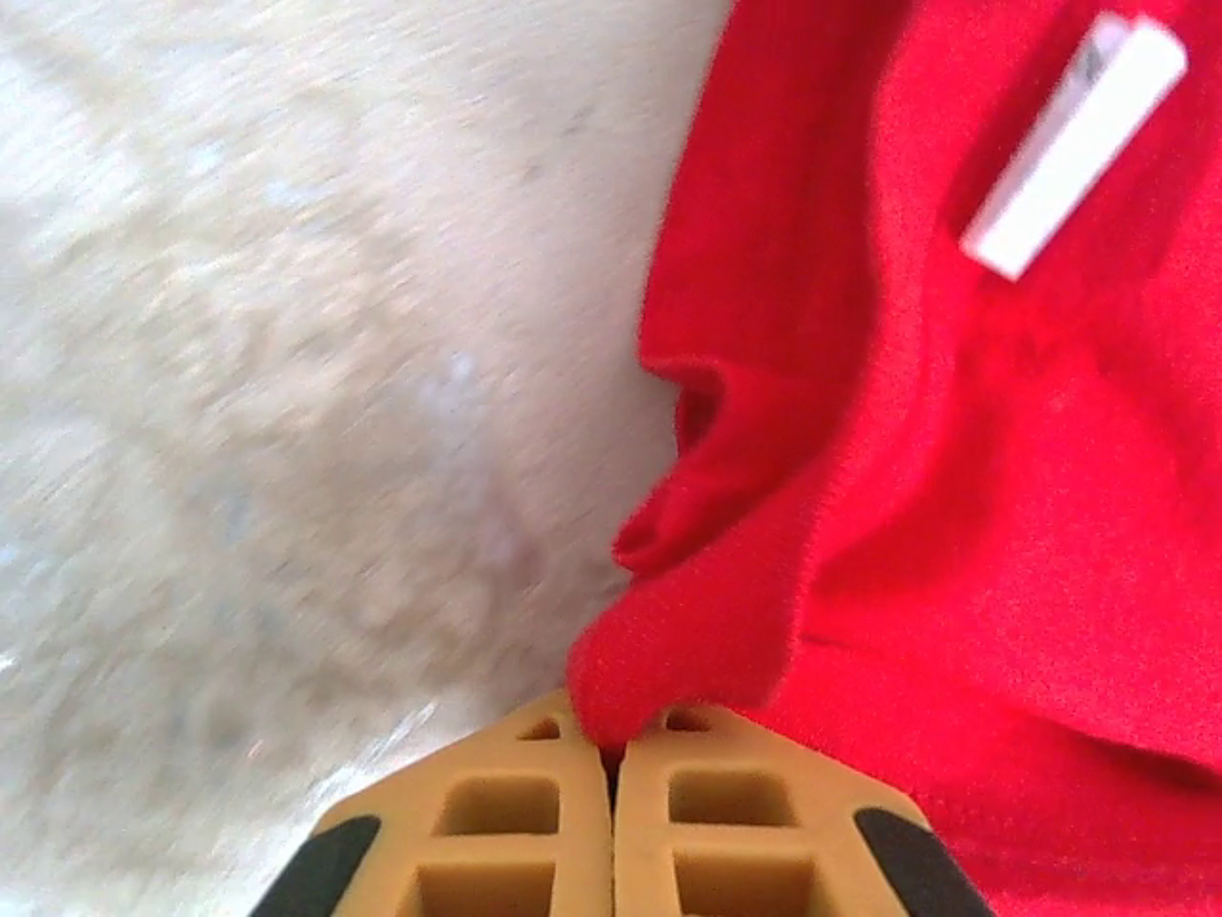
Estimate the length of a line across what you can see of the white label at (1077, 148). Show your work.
Actual size ≈ 1.3 cm
Opposite edges: (1035, 122), (1108, 168)
Size in pixels = sqrt((1108 - 1035)^2 + (168 - 122)^2) = 86 px
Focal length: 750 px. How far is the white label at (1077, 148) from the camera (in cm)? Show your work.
Distance = focal length * actual size / size in pixels = 750 * 1.3 / 86 = 11.3 cm
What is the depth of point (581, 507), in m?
0.108
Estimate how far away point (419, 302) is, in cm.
9.7
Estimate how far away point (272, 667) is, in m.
0.096
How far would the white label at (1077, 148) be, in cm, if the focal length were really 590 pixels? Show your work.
Distance = focal length * actual size / size in pixels = 590 * 1.3 / 86 = 8.9 cm
